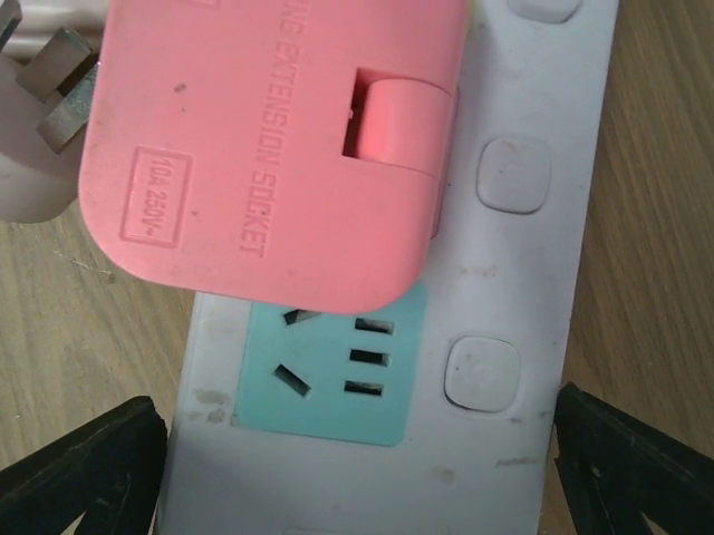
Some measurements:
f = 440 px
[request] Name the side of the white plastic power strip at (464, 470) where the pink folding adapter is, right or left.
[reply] left
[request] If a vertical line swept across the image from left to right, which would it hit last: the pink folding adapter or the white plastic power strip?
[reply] the white plastic power strip
